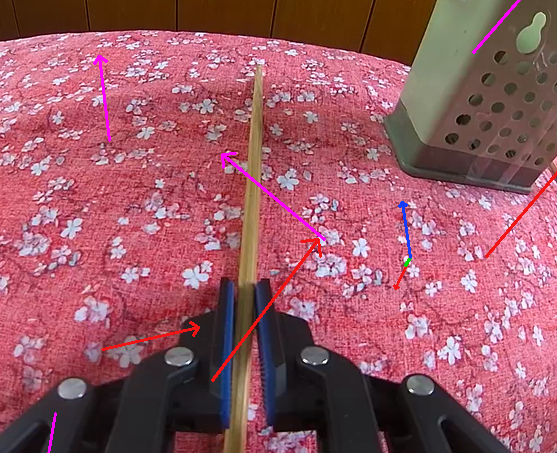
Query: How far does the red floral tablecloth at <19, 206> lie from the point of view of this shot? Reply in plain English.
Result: Measured from the camera, the red floral tablecloth at <19, 206> is 129 mm away.
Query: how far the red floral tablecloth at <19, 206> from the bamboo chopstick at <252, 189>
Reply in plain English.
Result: The distance from the red floral tablecloth at <19, 206> to the bamboo chopstick at <252, 189> is 114 mm.
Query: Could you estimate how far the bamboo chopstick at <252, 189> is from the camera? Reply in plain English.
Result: The distance from the camera to the bamboo chopstick at <252, 189> is 155 mm.
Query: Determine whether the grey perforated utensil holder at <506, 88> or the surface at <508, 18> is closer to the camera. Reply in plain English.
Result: Between the grey perforated utensil holder at <506, 88> and the surface at <508, 18>, the one that comes first in depth is the surface at <508, 18>.
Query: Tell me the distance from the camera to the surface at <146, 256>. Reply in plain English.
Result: The surface at <146, 256> lies at roughly 131 mm from the camera.
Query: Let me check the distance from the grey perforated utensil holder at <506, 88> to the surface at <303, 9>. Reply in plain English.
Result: distance from the grey perforated utensil holder at <506, 88> to the surface at <303, 9> is roughly 1240 mm
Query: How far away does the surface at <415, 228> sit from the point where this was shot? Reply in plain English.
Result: The surface at <415, 228> has a depth from the camera of 167 mm.
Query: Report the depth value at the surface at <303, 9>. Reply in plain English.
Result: The surface at <303, 9> has a depth from the camera of 1127 mm.
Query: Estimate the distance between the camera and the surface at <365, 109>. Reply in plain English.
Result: The distance from the camera to the surface at <365, 109> is 223 mm.
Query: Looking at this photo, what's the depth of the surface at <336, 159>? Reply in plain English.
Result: The z-distance from the camera to the surface at <336, 159> is 187 mm.
